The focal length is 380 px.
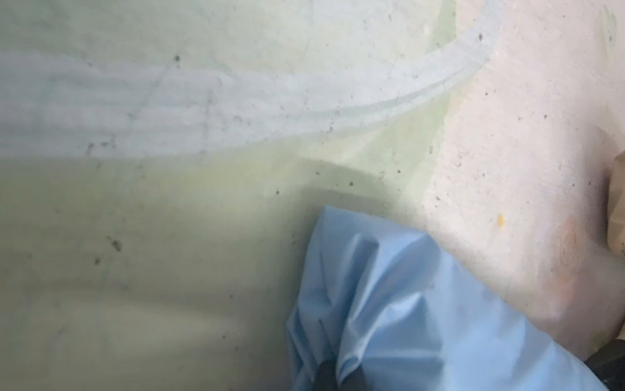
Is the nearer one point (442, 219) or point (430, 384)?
point (430, 384)

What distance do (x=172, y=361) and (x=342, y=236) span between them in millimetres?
48

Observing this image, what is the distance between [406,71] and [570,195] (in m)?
0.16

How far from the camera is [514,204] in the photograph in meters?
0.18

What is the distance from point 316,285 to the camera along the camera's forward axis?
100mm

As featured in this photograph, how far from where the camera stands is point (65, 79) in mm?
75

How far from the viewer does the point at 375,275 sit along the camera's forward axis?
0.09m

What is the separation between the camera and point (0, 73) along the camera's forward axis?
0.07 metres

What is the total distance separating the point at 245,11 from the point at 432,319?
8.6cm

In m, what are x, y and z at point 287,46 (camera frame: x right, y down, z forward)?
(-0.007, -0.039, 0.102)

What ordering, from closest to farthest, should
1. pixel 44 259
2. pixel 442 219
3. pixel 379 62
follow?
1. pixel 44 259
2. pixel 379 62
3. pixel 442 219

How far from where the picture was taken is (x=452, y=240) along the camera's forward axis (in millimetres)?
151

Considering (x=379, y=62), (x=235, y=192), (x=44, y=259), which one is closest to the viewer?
(x=44, y=259)

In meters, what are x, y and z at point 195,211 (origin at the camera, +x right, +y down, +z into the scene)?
(-0.027, 0.003, 0.091)

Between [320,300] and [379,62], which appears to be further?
[379,62]

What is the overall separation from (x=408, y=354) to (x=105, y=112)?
0.268 ft

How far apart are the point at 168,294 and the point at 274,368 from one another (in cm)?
3.7

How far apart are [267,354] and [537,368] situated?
0.257ft

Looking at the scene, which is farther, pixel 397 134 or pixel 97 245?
pixel 397 134

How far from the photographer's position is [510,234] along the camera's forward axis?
7.01 inches

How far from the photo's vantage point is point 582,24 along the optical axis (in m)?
0.22

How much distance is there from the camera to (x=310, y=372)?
9.2 centimetres

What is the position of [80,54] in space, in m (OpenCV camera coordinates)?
(-0.045, -0.026, 0.077)
